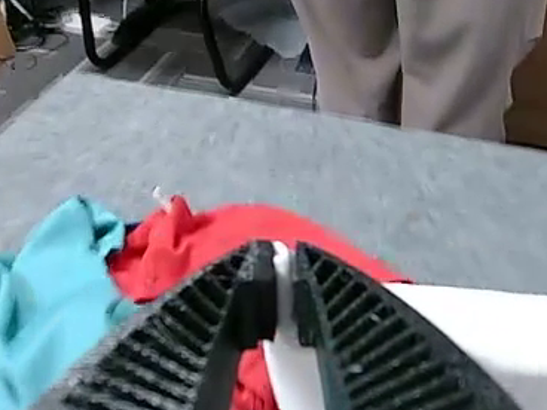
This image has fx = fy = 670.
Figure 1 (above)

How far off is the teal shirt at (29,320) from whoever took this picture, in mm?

about 421 mm

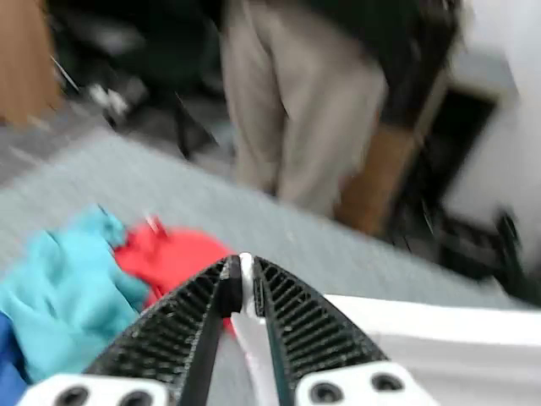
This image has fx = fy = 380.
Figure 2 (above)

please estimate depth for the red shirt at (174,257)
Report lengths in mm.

about 482 mm

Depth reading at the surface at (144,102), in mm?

about 2065 mm

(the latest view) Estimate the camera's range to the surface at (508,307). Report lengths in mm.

about 514 mm

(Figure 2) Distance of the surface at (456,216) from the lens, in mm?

about 1391 mm

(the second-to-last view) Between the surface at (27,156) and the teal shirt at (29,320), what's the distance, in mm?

about 233 mm

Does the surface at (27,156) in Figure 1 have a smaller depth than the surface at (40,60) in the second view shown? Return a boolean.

true

